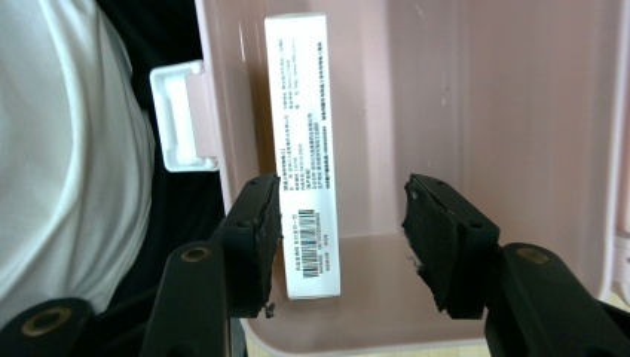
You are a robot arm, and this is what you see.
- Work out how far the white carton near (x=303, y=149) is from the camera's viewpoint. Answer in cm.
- Its depth is about 15.8 cm.
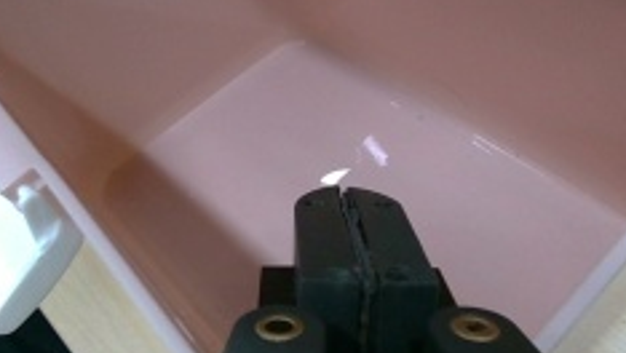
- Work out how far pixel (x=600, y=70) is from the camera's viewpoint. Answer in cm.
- Its depth is about 18.9 cm.
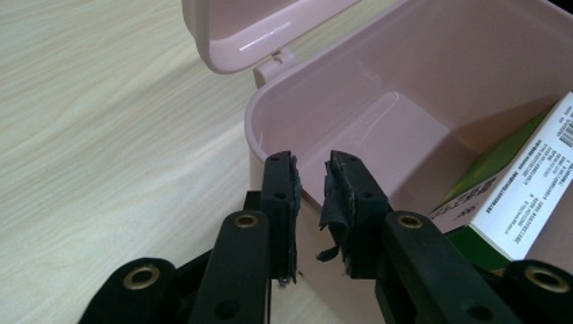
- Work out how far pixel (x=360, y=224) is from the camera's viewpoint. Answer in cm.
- Its depth is about 7.7 cm.
